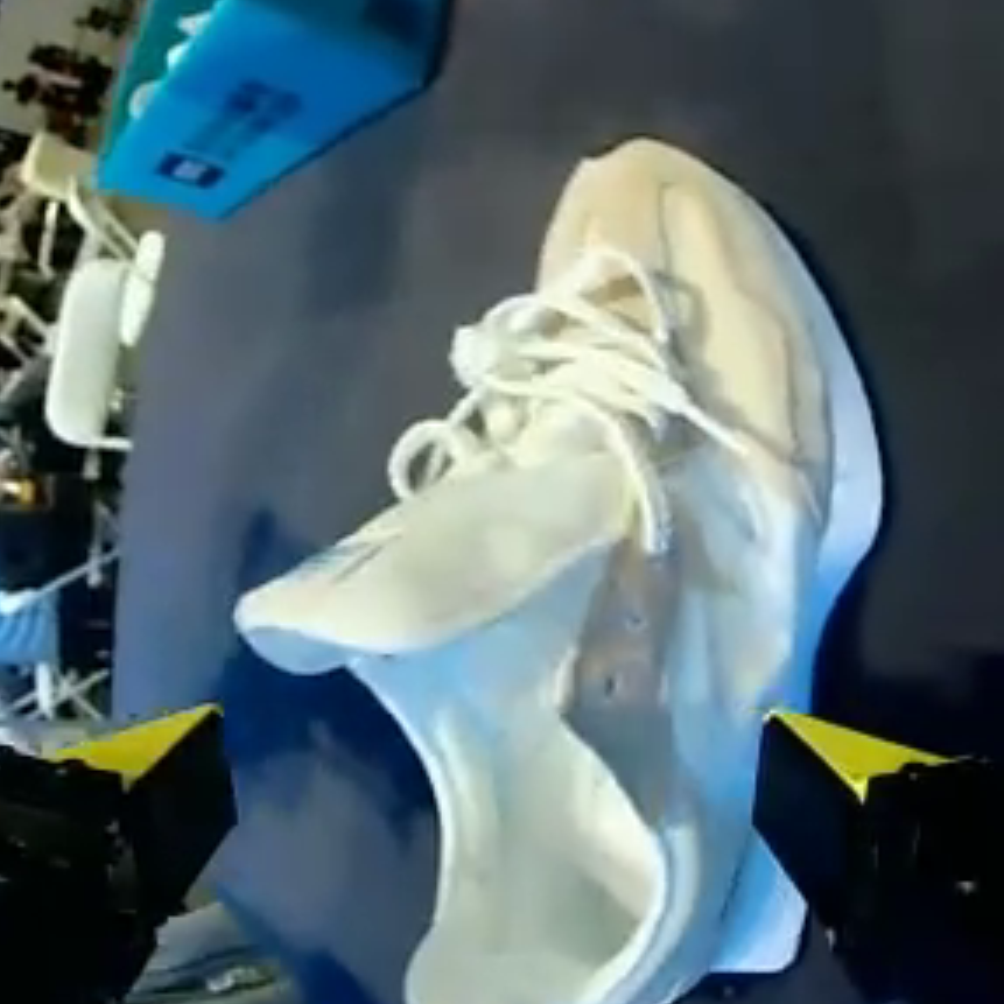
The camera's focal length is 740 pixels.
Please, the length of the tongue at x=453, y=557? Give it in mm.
85 mm
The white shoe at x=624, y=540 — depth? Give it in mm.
153 mm
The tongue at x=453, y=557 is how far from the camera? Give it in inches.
5.3 in
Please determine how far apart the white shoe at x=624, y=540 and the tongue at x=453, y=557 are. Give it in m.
0.039 m
